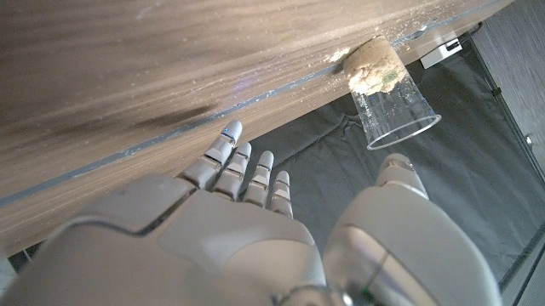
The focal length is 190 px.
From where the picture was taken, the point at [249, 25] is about 111 mm away.
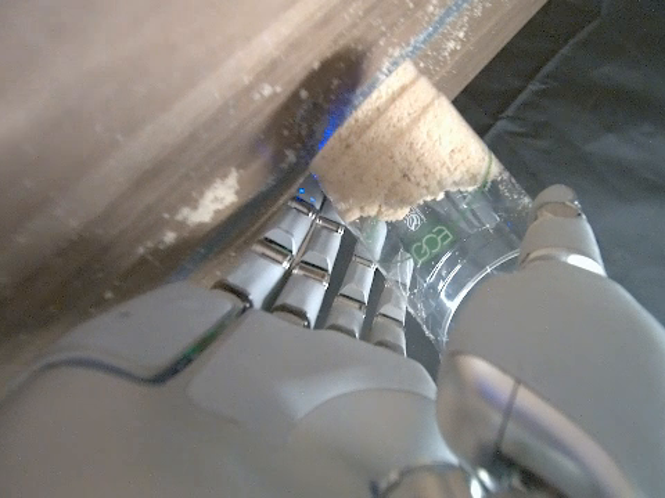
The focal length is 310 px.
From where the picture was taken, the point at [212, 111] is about 95 mm away.
